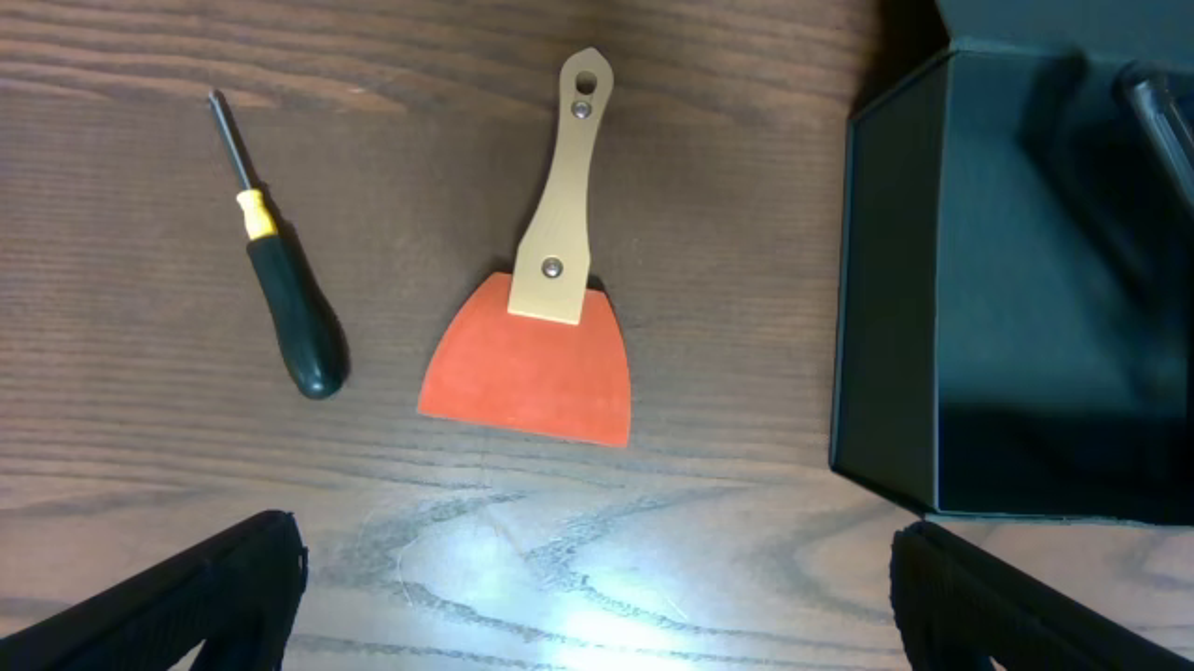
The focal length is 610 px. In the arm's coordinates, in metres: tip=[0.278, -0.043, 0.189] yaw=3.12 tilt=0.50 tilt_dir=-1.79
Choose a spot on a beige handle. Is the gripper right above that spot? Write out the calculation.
Beige handle: pixel (553, 248)
Where the gripper would land: (557, 422)
Gap right in the image: about -0.003 m
Gap up in the image: about 0.079 m
Image right, in the arm's axes = (cos(yaw), sin(yaw)) = (cos(3.12), sin(3.12)) = (-1.000, 0.022)
Image up, in the arm's axes = (-sin(yaw), cos(yaw)) = (-0.022, -1.000)
Move = gap right * image right + gap up * image up = -0.003 * (-1.000, 0.022) + 0.079 * (-0.022, -1.000) = (0.001, -0.079) m
New position = tip + move = (0.278, -0.043) + (0.001, -0.079) = (0.279, -0.122) m
Distance to move = sqrt(0.001^2 + (-0.079)^2) = 0.079 m
Lined up (within 0.02 m)? 0.079 >= 0.02, so no
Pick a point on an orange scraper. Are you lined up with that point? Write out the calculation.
Orange scraper: pixel (528, 371)
Where the gripper would land: (557, 422)
Gap right in the image: about -0.012 m
Gap up in the image: about 0.023 m
Image right, in the arm's axes = (cos(yaw), sin(yaw)) = (cos(3.12), sin(3.12)) = (-1.000, 0.022)
Image up, in the arm's axes = (-sin(yaw), cos(yaw)) = (-0.022, -1.000)
Move = gap right * image right + gap up * image up = -0.012 * (-1.000, 0.022) + 0.023 * (-0.022, -1.000) = (0.011, -0.023) m
New position = tip + move = (0.278, -0.043) + (0.011, -0.023) = (0.289, -0.066) m
Distance to move = sqrt(0.011^2 + (-0.023)^2) = 0.025 m
Lined up (within 0.02 m)? 0.025 >= 0.02, so no
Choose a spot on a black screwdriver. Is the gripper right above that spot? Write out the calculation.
Black screwdriver: pixel (305, 325)
Where the gripper would land: (557, 422)
Gap right in the image: about -0.111 m
Gap up in the image: about 0.043 m
Image right, in the arm's axes = (cos(yaw), sin(yaw)) = (cos(3.12), sin(3.12)) = (-1.000, 0.022)
Image up, in the arm's axes = (-sin(yaw), cos(yaw)) = (-0.022, -1.000)
Move = gap right * image right + gap up * image up = -0.111 * (-1.000, 0.022) + 0.043 * (-0.022, -1.000) = (0.110, -0.045) m
New position = tip + move = (0.278, -0.043) + (0.110, -0.045) = (0.388, -0.088) m
Distance to move = sqrt(0.110^2 + (-0.045)^2) = 0.119 m
Lined up (within 0.02 m)? 0.119 >= 0.02, so no
